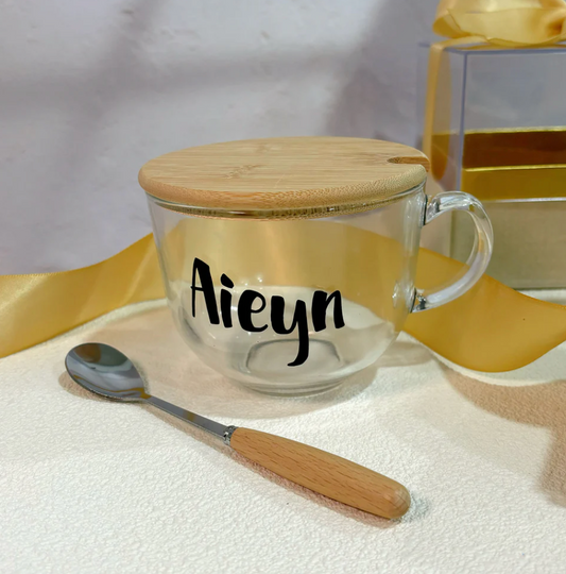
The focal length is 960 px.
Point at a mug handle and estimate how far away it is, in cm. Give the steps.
Position in the image: (474, 257)
Opposite edges: (443, 304), (469, 195)
Size in the image = sqrt((469 - 443)^2 + (304 - 195)^2) = 112 px
True size: about 4.4 cm
Distance = focal length * true size / size in the image = 960 * 4.4 / 112 = 37.7 cm
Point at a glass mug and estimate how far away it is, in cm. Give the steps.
Position in the image: (303, 282)
Opposite edges: (169, 301), (487, 259)
Size in the image = sqrt((487 - 169)^2 + (301 - 259)^2) = 321 px
True size: about 12.0 cm
Distance = focal length * true size / size in the image = 960 * 12.0 / 321 = 35.9 cm
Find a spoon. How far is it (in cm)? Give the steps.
Position in the image: (246, 442)
Opposite edges: (68, 356), (406, 509)
Size in the image = sqrt((406 - 68)^2 + (509 - 356)^2) = 371 px
True size: about 12.8 cm
Distance = focal length * true size / size in the image = 960 * 12.8 / 371 = 33.1 cm
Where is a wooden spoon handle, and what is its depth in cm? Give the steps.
Position in the image: (324, 472)
Opposite edges: (233, 436), (407, 506)
Size in the image = sqrt((407 - 233)^2 + (506 - 436)^2) = 188 px
True size: about 6.3 cm
Distance = focal length * true size / size in the image = 960 * 6.3 / 188 = 32.2 cm
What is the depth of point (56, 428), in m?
0.372
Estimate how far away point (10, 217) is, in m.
0.518
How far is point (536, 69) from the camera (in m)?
0.416
